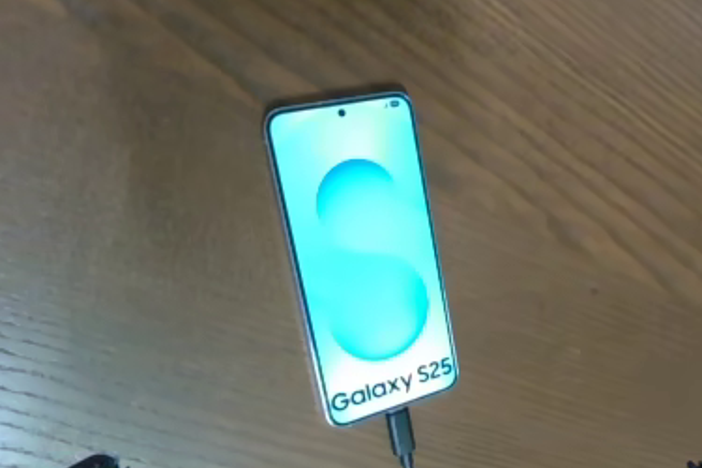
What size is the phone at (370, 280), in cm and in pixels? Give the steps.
True span ≈ 14.4 cm
Edge pixels: (334, 100), (396, 406)
Apparent span = √((396 − 334)² + (406 − 100)²) = 312 px
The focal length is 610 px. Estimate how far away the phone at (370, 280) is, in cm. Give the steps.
Distance from the camera = focal length × true span ÷ apparent span = 610 × 14.4 ÷ 312 = 28.2 cm
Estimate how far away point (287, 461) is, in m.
0.280
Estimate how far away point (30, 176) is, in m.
0.225
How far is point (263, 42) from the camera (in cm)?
25.7
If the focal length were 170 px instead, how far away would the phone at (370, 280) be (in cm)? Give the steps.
Distance from the camera = focal length × true span ÷ apparent span = 170 × 14.4 ÷ 312 = 7.8 cm
